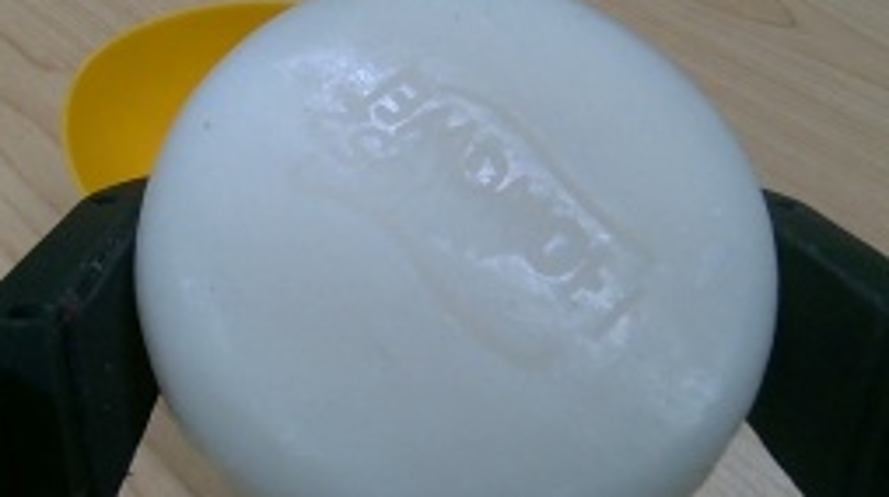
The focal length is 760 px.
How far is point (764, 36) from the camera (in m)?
0.23
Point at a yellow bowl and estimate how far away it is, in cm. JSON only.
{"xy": [138, 78], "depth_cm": 16.5}
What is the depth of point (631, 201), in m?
0.07
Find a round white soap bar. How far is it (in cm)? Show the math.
Position in the image: (456, 236)
Endpoints: (241, 493), (669, 65)
Span in the image = √((669 - 241)² + (493 - 65)²) = 605 px
Physical span ≈ 5.9 cm
Depth = focal length · physical span / span in the image = 760 · 5.9 / 605 = 7.4 cm
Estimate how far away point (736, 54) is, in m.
0.23
